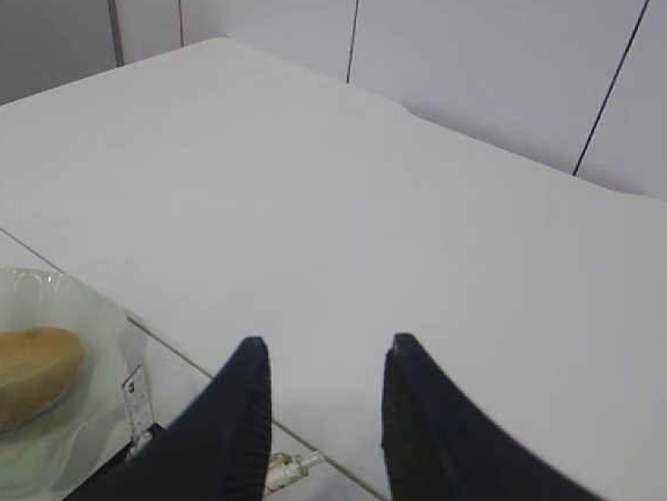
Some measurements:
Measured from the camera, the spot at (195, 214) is 65.7 cm away.
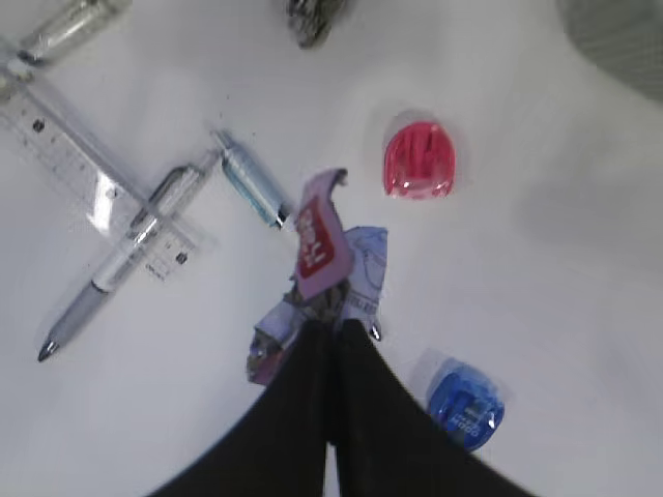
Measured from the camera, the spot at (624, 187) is 29.4 cm away.
